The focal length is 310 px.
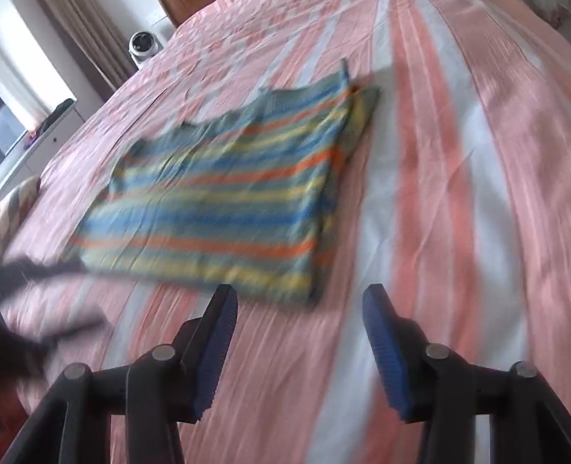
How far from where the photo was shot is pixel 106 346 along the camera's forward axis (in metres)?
0.230

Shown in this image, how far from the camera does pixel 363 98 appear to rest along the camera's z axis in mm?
284

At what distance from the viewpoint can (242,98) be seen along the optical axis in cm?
42.9

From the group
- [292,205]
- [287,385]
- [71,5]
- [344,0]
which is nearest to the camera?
[287,385]

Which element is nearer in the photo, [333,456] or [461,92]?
[333,456]

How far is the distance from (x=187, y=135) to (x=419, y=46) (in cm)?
34.0

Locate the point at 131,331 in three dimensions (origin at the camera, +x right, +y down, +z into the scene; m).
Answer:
(-0.126, 0.083, 0.228)

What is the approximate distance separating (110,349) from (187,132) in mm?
326

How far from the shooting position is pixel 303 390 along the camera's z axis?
0.495ft

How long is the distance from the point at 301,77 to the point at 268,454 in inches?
16.47

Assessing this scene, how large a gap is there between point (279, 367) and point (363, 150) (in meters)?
0.177

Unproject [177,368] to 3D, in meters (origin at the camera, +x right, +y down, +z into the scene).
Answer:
(-0.029, 0.037, 0.075)

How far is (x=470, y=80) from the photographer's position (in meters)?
0.235

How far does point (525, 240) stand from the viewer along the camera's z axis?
0.140 meters

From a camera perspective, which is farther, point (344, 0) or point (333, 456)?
point (344, 0)

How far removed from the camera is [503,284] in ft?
0.450

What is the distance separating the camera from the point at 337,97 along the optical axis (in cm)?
30.9
